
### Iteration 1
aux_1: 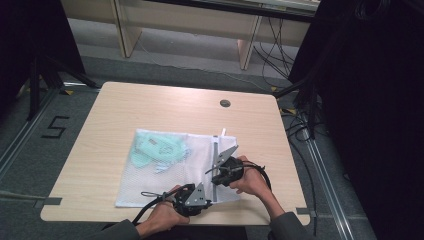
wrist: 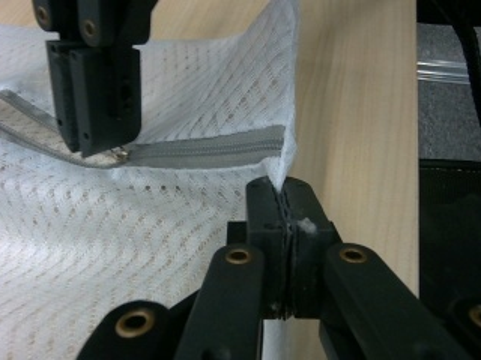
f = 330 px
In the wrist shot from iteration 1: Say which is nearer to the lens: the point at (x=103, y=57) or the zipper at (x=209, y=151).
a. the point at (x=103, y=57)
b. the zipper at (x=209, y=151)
a.

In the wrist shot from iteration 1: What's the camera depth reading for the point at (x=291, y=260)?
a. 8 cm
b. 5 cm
a.


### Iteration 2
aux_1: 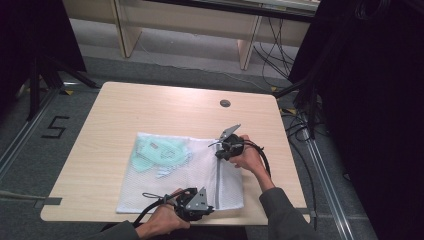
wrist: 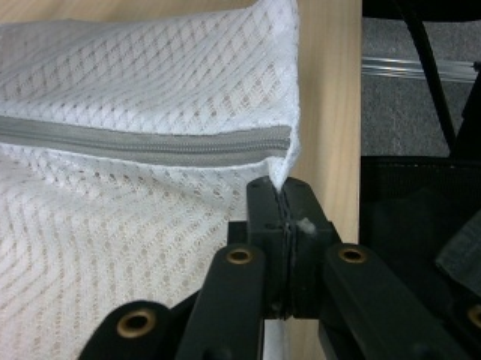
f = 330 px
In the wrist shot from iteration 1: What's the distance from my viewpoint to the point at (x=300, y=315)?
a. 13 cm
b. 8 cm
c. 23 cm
b.

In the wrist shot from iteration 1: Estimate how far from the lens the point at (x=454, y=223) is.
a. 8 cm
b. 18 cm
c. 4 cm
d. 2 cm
b.

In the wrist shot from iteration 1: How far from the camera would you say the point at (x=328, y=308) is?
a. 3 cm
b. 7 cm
b.

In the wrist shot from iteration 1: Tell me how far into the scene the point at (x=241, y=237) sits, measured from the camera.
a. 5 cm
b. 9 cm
b.

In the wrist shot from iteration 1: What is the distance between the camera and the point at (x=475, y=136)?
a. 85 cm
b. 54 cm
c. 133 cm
a.

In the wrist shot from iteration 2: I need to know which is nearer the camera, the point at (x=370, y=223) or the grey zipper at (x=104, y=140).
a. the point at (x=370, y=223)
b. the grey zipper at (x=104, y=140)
b.

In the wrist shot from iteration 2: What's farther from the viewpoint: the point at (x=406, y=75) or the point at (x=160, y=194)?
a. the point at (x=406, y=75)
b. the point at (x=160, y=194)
a.

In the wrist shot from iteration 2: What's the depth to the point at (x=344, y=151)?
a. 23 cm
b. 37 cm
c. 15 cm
c.

